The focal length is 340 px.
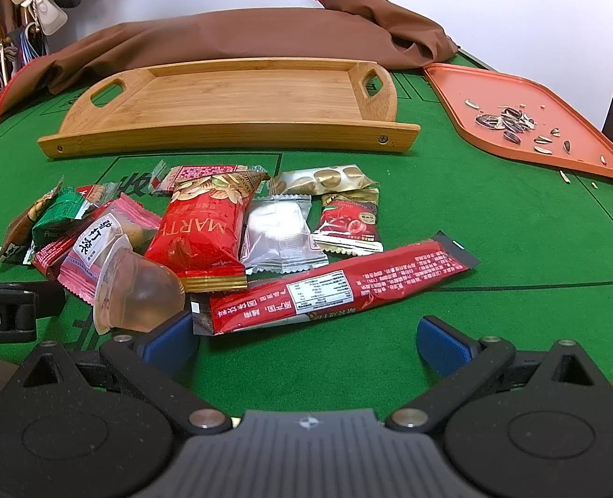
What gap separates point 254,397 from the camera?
0.136 metres

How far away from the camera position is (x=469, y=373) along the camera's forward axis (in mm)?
72

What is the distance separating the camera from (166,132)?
0.276 meters

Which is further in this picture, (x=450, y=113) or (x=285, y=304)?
(x=450, y=113)

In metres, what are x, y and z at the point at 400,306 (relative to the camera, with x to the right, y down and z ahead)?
(0.048, 0.030, 0.172)

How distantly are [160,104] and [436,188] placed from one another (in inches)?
12.61

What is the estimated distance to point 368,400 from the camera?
0.446ft

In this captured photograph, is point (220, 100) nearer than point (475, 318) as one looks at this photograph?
No

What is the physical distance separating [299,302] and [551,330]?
142mm

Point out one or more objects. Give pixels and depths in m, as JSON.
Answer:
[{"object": "wooden tray", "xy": [230, 141], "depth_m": 0.285}, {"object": "big red nut bag", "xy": [203, 227], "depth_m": 0.165}, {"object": "jelly cup", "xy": [137, 292], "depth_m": 0.134}, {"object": "white packet", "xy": [279, 236], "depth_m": 0.184}, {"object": "long red stick pack", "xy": [338, 290], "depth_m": 0.163}, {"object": "green felt table", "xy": [524, 236], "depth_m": 0.214}]

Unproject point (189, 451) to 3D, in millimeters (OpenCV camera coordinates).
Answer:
(-19, 33, 48)

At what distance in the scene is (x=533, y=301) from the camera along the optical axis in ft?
0.563

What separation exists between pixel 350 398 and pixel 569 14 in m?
1.374

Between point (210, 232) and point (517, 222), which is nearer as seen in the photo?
point (210, 232)

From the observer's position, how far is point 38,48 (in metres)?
0.642

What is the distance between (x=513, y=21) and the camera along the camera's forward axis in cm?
80.6

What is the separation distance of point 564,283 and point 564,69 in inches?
48.44

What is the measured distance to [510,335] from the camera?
0.515ft
